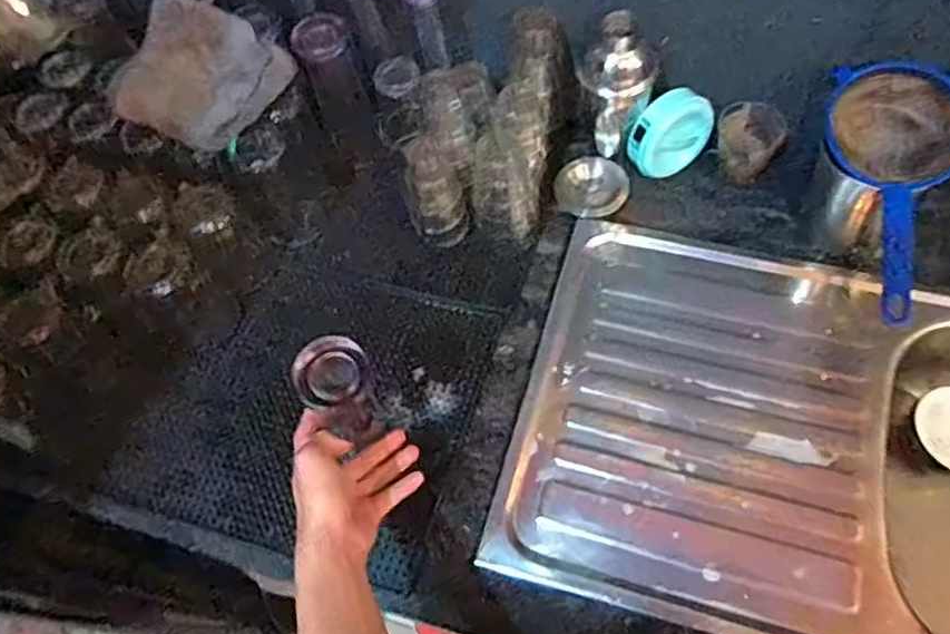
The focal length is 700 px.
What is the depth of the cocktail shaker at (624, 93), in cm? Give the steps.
Edge pixels: (628, 9), (611, 158)
Physical size: about 17.0 cm
Size in pixels = sqrt((628 - 611)^2 + (158 - 9)^2) = 150 px
Distance = focal length * physical size / size in pixels = 700 * 17.0 / 150 = 79.3 cm
